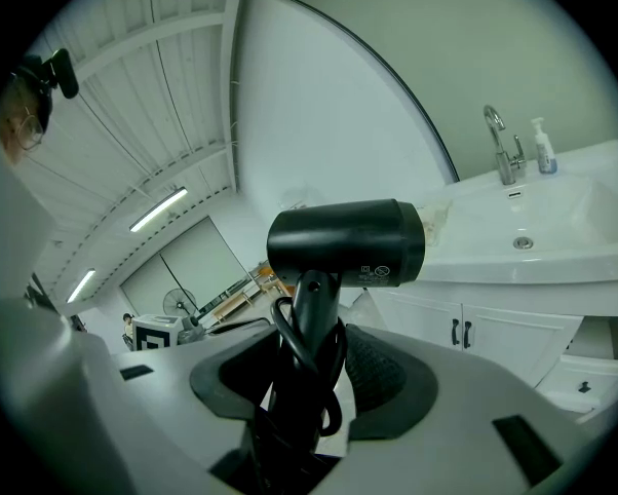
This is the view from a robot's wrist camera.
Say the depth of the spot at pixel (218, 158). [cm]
239.9 cm.
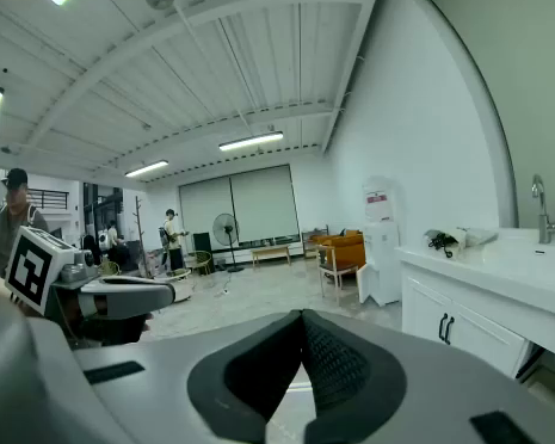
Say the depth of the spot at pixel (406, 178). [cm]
129.1 cm.
